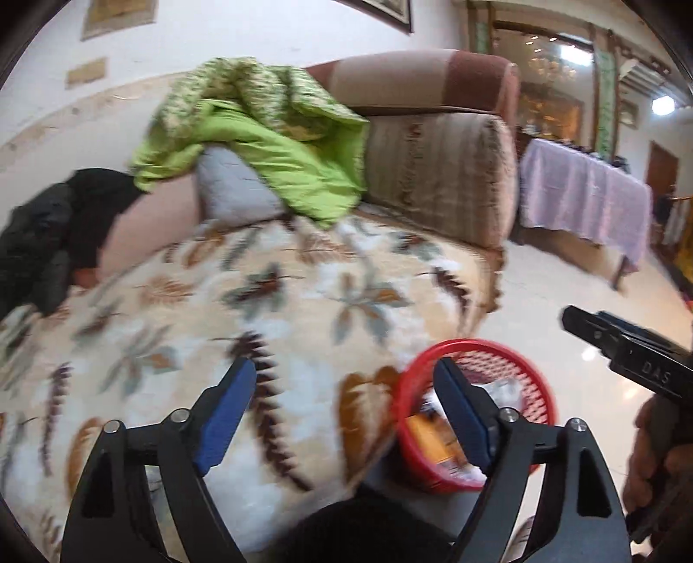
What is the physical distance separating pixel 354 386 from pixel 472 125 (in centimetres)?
61.6

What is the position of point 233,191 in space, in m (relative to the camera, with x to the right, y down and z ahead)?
(-0.303, -0.263, 0.644)

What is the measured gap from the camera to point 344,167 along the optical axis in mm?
780

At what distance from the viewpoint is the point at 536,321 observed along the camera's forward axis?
96.6 centimetres

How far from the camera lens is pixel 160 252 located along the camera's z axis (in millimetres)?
615

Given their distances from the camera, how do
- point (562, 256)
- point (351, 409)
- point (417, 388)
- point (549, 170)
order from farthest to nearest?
point (562, 256) → point (549, 170) → point (417, 388) → point (351, 409)

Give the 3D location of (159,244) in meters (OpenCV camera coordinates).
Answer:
(-0.547, -0.131, 0.640)

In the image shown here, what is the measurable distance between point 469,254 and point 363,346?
365 mm

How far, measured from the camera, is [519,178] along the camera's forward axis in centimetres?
137.4

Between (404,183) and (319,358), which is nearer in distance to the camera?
(319,358)

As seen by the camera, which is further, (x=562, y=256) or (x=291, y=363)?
(x=562, y=256)

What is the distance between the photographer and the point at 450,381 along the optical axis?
0.311 feet

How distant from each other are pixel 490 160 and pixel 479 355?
43.2 centimetres

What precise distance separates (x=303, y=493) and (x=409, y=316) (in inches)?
11.22

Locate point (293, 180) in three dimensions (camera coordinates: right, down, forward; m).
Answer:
(-0.148, -0.312, 0.713)

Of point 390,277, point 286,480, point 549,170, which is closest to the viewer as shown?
point 286,480

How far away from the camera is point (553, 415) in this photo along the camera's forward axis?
8.63 inches

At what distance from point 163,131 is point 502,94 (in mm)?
962

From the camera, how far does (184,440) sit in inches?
2.38

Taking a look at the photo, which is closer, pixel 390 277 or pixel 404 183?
pixel 390 277

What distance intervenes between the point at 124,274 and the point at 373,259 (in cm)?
62.9

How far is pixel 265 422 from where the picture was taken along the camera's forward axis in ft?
0.817

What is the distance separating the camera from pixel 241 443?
226mm
